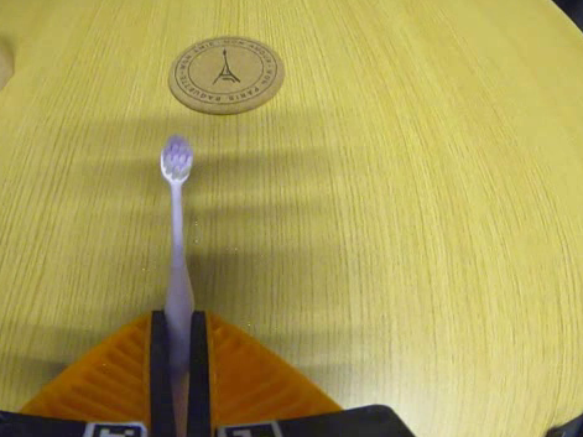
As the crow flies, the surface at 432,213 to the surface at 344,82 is 0.124 m.
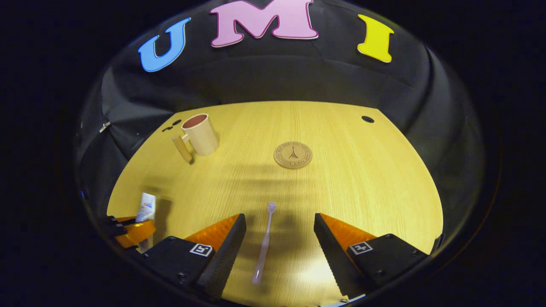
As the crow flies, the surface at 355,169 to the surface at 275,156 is 0.181 m.
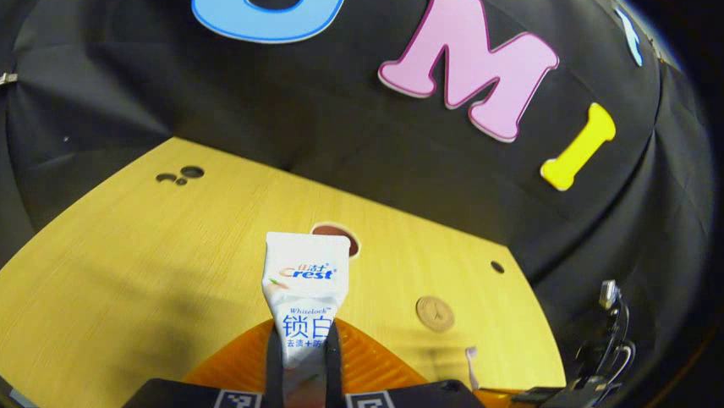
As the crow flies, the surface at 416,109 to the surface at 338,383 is 0.529 m.
